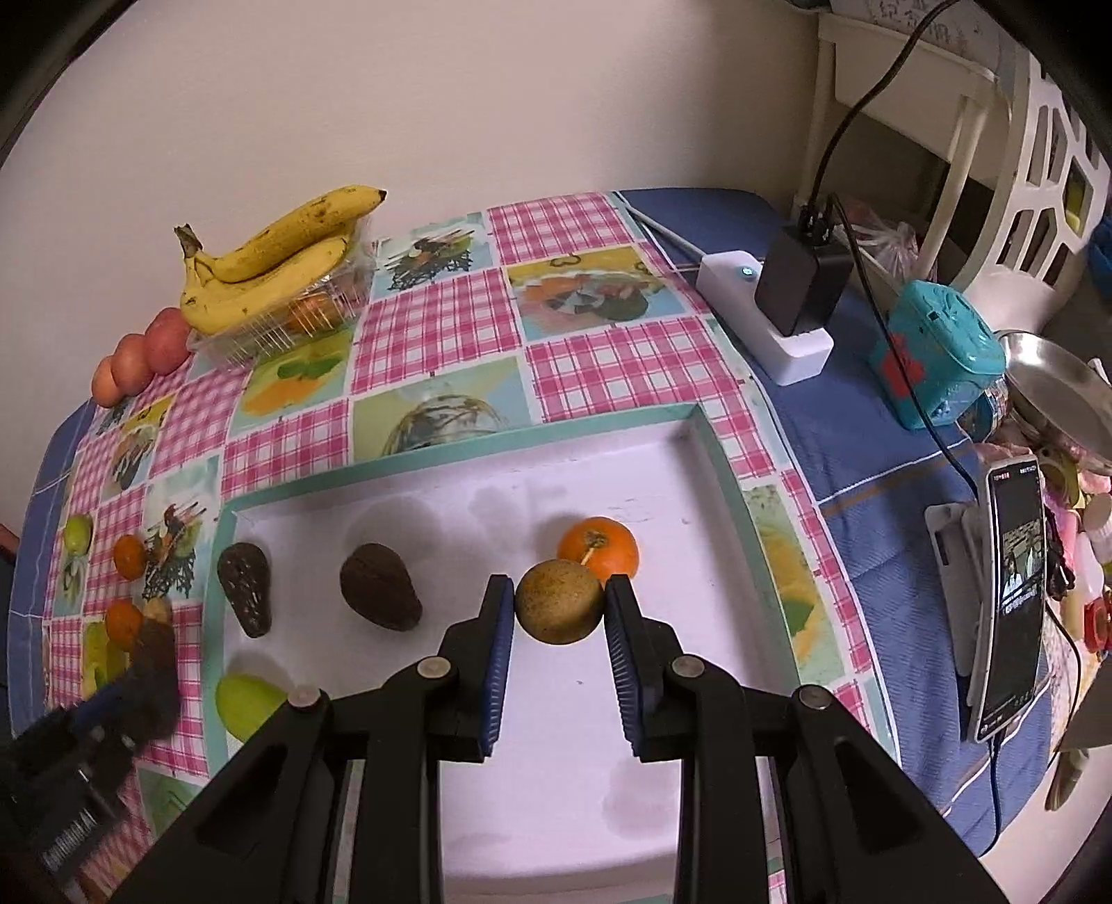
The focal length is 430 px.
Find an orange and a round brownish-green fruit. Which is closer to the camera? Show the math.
Orange: at (600, 544), depth: about 17.8 cm
Round brownish-green fruit: at (557, 603), depth: about 11.4 cm
Comparison: 11.4 < 17.8
Closer to the camera: round brownish-green fruit
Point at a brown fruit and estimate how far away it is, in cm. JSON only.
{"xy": [376, 585], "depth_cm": 18.2}
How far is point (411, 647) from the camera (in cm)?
19.3
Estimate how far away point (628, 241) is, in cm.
34.4
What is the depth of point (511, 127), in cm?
32.5
